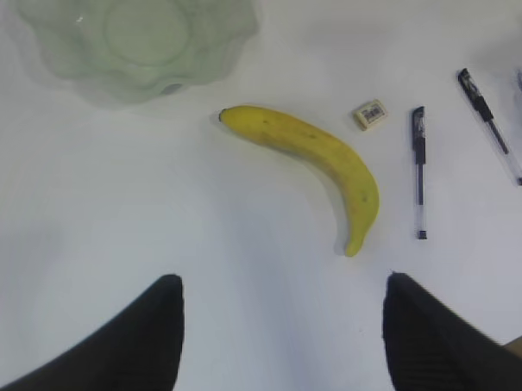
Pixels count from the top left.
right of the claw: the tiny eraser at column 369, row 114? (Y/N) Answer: Y.
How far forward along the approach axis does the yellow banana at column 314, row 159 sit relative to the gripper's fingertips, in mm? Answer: 308 millimeters.
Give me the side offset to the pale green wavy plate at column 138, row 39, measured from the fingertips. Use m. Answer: Left by 0.153 meters.
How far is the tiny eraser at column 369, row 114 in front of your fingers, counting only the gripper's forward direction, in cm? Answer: 35.9 centimeters.
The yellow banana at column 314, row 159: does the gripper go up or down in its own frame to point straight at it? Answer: Down.
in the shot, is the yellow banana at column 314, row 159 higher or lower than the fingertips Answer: Higher.
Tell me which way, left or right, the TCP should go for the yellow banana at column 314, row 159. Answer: Right.
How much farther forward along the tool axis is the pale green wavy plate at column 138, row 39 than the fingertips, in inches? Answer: 15.1 inches.
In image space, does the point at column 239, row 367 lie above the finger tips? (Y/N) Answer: N.
